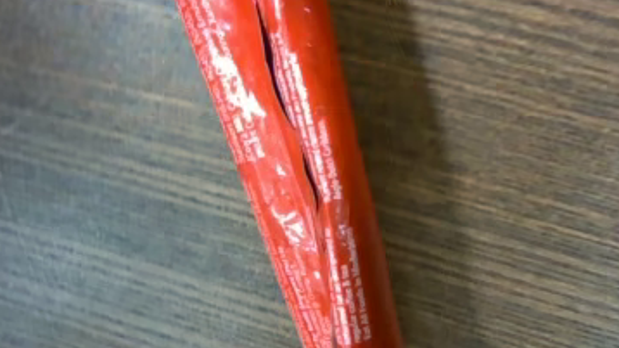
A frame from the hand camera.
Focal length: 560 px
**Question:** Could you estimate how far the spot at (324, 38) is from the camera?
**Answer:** 7.9 cm

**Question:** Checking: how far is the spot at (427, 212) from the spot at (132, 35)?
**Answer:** 6.0 cm

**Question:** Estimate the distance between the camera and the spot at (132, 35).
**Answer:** 10.3 cm

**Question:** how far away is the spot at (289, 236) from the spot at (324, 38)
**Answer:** 3.0 cm

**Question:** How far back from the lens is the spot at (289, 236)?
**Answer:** 8.8 cm

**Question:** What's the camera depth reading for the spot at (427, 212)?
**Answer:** 9.4 cm

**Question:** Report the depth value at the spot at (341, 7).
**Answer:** 9.0 cm

